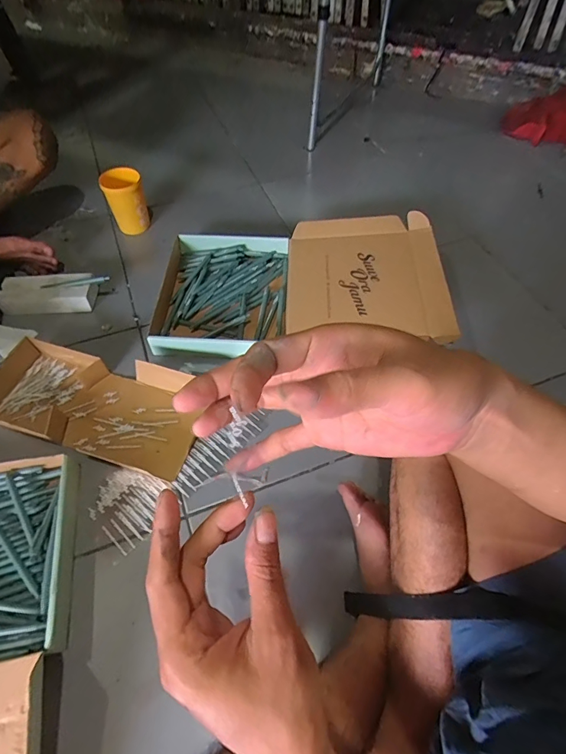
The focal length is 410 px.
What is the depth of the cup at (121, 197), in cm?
95.6
